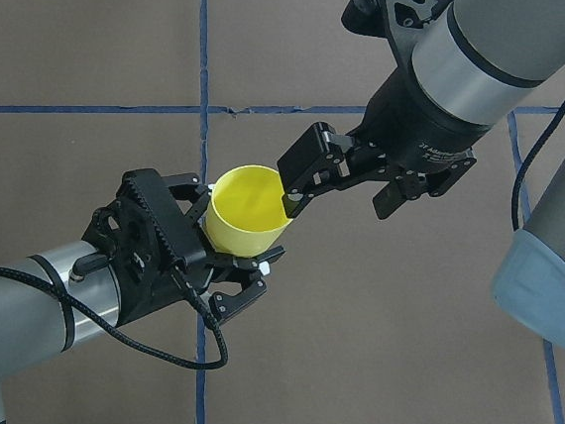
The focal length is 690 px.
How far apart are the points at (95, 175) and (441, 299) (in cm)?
44.3
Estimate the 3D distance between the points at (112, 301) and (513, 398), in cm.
50.6
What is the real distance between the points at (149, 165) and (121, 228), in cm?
36.8
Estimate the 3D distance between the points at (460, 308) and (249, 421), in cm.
27.8
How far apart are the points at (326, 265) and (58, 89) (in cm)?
41.0
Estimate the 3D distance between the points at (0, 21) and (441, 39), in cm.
68.6
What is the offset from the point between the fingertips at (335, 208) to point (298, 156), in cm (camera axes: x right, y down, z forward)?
-4.1, -4.1, -8.3
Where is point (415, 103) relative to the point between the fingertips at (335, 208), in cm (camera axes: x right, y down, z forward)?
2.8, -7.2, -14.8
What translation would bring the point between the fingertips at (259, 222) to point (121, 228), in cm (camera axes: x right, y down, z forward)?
-10.8, -0.2, -14.9
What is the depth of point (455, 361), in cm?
79.0
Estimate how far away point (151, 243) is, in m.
0.480
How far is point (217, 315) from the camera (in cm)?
56.2
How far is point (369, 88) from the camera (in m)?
0.907
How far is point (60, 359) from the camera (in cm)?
78.5
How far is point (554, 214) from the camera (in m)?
0.403
